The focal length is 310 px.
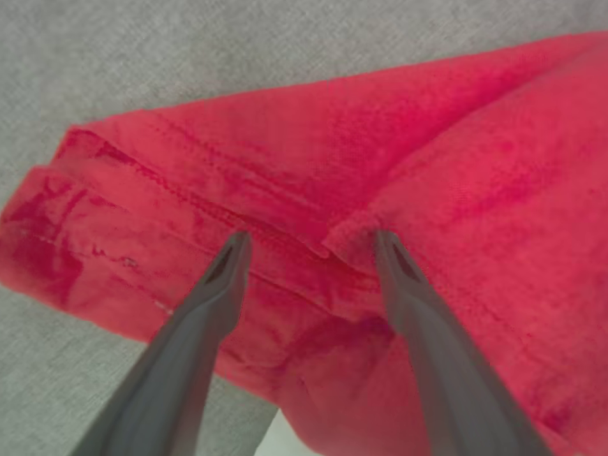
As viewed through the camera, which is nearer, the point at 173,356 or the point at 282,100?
the point at 173,356

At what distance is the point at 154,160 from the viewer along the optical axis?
0.391 ft

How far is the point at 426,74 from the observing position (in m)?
0.121

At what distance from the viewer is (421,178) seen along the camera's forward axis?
116 millimetres

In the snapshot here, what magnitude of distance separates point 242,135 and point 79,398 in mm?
128

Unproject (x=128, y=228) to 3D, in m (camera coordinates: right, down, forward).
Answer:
(-0.065, 0.000, 0.119)

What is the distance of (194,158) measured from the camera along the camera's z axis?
12.0 centimetres

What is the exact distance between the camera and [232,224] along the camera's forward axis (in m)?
0.123

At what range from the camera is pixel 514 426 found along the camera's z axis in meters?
0.051

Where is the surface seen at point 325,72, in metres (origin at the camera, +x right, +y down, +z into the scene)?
(0.008, -0.062, 0.122)

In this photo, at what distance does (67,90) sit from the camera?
0.394 feet

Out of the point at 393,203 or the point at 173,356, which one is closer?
the point at 173,356

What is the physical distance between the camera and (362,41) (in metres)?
0.121

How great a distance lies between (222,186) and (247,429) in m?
0.106

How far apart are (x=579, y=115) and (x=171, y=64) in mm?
163

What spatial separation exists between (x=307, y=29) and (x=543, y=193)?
0.116m

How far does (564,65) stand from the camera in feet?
0.388

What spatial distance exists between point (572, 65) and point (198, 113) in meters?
0.153

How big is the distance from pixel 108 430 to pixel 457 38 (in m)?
0.164

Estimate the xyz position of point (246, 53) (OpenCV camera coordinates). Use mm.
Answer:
(-22, -68, 120)
